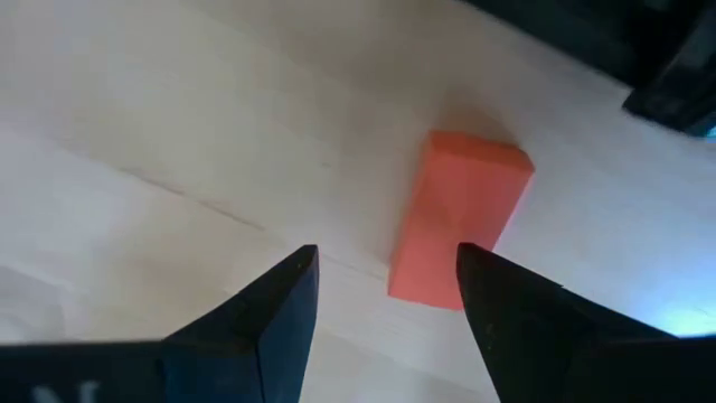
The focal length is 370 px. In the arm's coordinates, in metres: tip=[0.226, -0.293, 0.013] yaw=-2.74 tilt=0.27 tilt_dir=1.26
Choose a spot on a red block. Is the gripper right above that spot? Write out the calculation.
Red block: pixel (458, 218)
Where the gripper would land: (394, 232)
Offset right in the picture: about 0.018 m
Offset up in the picture: about 0.013 m
Picture right, in the arm's axes = (cos(yaw), sin(yaw)) = (cos(-2.74), sin(-2.74)) = (-0.920, -0.391)
Picture up, in the arm's axes = (-sin(yaw), cos(yaw)) = (0.391, -0.920)
Move = offset right * picture right + offset up * picture up = 0.018 * (-0.920, -0.391) + 0.013 * (0.391, -0.920) = (-0.011, -0.019) m
Goal = tip + move = (0.226, -0.293) + (-0.011, -0.019) = (0.215, -0.312) m
Length of the move = sqrt((-0.011)^2 + (-0.019)^2) = 0.022 m
Lined up (within 0.02 m)? 0.022 >= 0.02, so no
